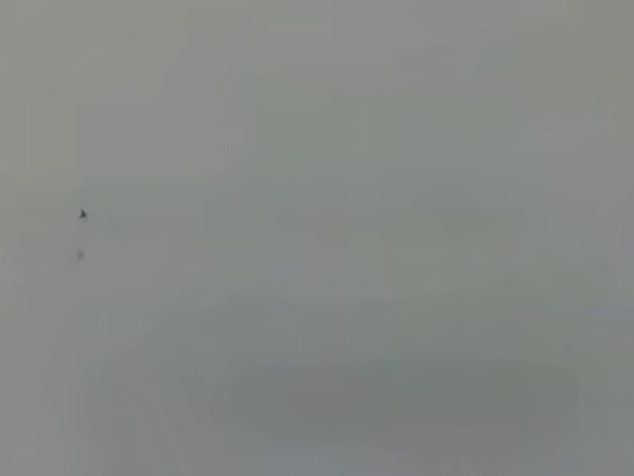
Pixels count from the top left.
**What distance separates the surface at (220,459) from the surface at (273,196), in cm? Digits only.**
12.6

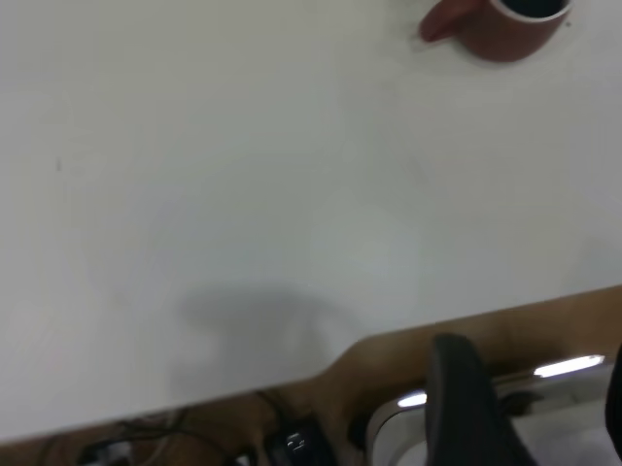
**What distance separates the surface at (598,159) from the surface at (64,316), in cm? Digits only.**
48.8

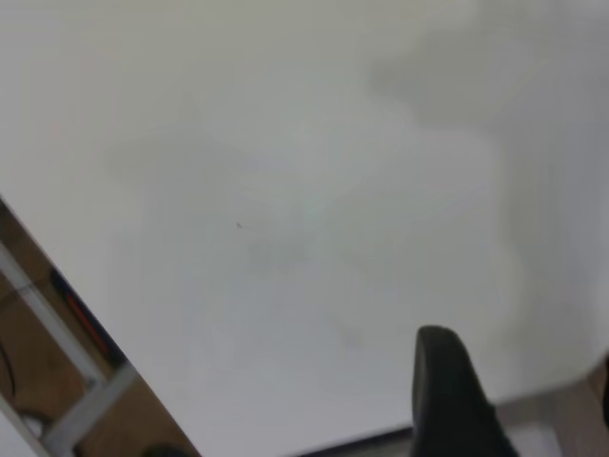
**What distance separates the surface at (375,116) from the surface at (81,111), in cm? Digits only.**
25.2

